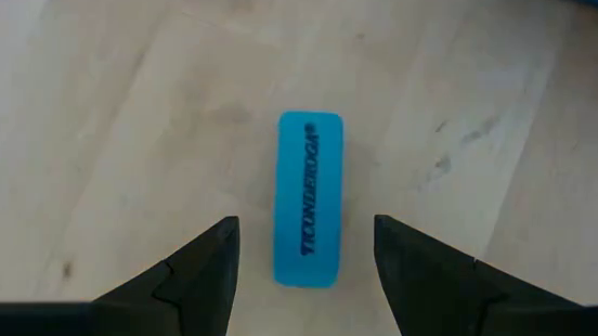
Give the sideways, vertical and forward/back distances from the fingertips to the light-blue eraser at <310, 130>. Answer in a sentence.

It's 0.1 inches right, 1.1 inches up and 0.5 inches forward.

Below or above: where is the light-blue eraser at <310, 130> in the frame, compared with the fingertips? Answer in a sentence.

The light-blue eraser at <310, 130> appears above the fingertips in the frame.

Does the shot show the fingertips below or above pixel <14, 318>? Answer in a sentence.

The fingertips appear above pixel <14, 318> in the shot.

